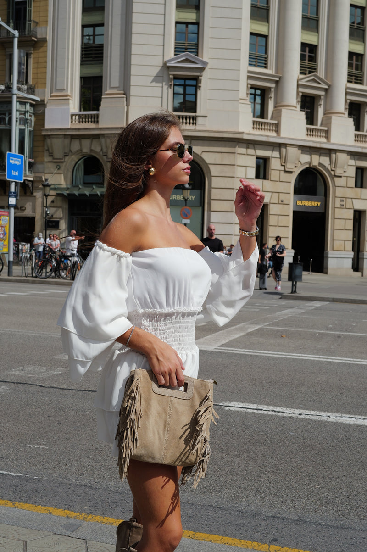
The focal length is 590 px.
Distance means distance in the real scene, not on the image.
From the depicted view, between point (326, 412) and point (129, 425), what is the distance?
3.90 meters

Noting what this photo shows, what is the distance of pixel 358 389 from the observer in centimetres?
654

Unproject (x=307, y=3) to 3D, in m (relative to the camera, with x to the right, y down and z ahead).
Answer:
(6.87, -15.06, 32.91)

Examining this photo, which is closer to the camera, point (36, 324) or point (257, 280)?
point (36, 324)

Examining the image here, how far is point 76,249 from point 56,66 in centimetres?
3223

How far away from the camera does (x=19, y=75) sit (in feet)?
108

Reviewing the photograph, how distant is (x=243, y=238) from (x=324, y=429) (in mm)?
2958

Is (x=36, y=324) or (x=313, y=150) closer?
(x=36, y=324)

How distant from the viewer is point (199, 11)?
3081 cm

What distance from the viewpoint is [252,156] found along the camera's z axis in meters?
31.4

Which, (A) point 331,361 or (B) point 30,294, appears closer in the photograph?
(A) point 331,361

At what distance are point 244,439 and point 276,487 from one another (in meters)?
0.94

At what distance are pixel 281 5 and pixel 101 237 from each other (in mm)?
33656

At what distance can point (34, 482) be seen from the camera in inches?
153

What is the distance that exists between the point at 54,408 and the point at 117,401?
347cm

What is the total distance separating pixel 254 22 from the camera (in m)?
31.9

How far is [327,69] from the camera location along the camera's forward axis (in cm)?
3344

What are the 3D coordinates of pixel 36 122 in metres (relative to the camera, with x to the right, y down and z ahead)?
(-8.22, -8.59, 33.22)

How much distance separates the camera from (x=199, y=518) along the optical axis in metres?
3.44

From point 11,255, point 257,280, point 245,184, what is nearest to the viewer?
point 245,184

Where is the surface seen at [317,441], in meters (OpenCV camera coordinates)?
(1.07, 1.32, 4.77)

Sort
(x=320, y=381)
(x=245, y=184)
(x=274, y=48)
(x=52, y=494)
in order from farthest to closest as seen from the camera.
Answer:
(x=274, y=48), (x=320, y=381), (x=52, y=494), (x=245, y=184)

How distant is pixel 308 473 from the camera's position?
162 inches
